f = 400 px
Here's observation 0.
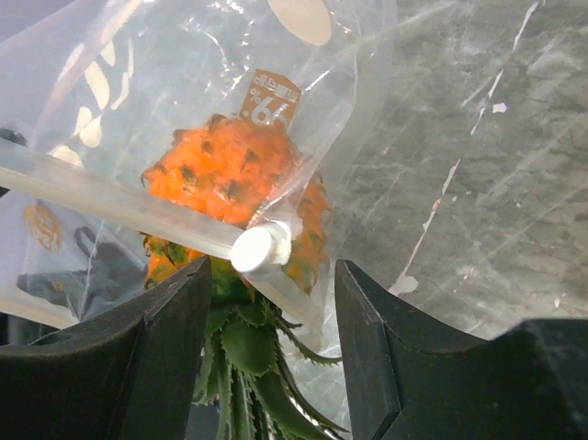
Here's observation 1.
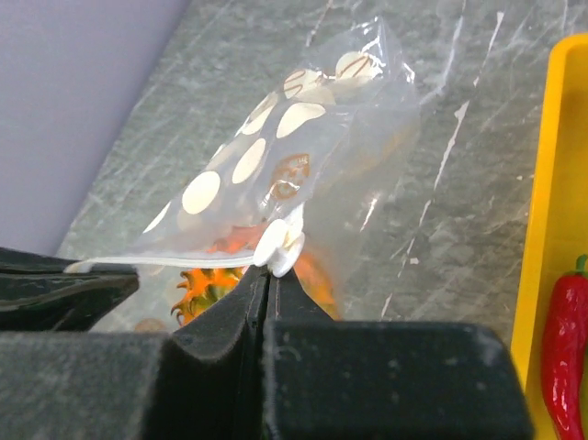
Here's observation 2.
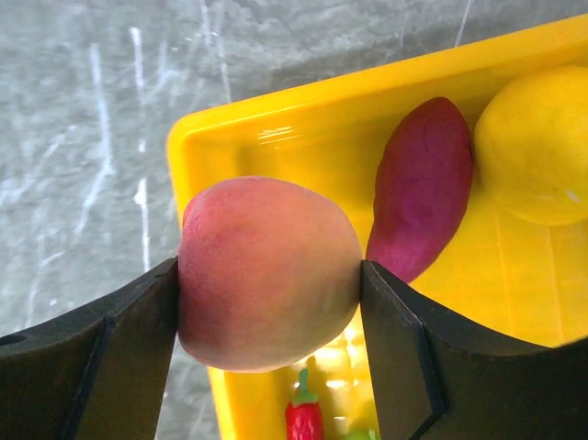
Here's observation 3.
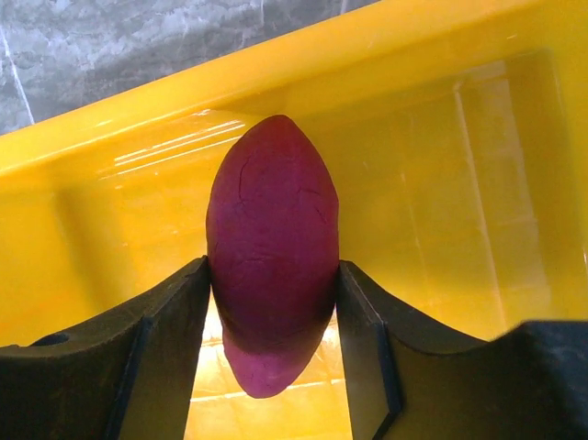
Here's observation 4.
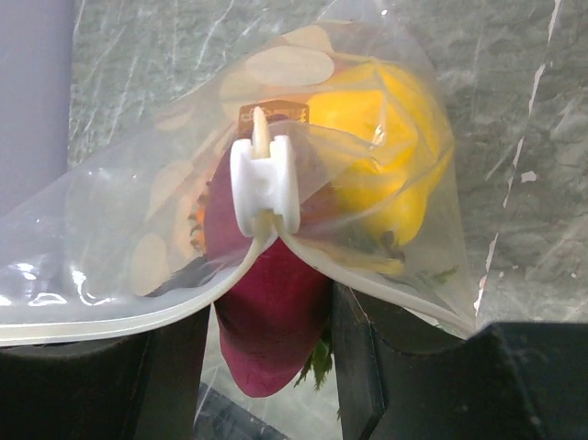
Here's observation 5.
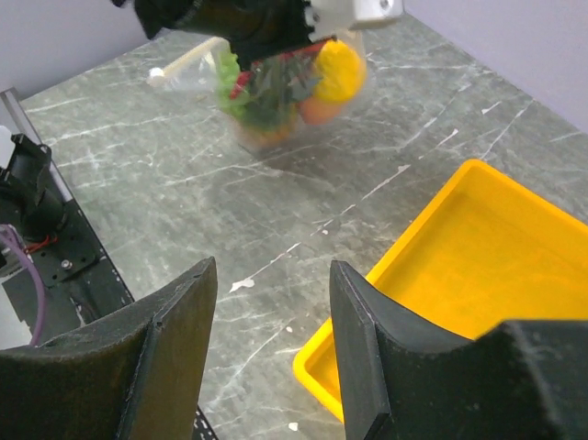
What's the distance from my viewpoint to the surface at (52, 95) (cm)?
Around 67.6 centimetres.
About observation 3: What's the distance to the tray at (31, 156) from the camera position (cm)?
Around 11.7 centimetres.
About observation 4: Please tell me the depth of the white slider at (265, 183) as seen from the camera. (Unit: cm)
Around 9.9 centimetres.
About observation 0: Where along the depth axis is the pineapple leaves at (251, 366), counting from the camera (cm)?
Around 16.9 centimetres.
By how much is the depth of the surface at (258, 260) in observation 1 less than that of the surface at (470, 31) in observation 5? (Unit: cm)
58.4 centimetres.
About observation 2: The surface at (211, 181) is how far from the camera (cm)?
Around 24.3 centimetres.
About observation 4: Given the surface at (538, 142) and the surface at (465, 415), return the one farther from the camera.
The surface at (538, 142).
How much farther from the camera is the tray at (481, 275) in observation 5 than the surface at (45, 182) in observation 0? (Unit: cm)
40.1 centimetres.
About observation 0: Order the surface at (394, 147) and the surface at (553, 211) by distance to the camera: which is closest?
The surface at (553, 211).
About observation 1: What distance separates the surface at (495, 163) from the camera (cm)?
Around 37.9 centimetres.
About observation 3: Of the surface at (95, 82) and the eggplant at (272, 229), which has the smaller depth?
The eggplant at (272, 229).
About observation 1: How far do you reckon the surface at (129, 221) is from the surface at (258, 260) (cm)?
Around 49.2 centimetres.
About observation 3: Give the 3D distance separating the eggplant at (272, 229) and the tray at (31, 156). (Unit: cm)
Around 7.5 centimetres.
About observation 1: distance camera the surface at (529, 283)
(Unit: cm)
Around 28.1 centimetres.
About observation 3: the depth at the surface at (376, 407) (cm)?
Around 8.3 centimetres.
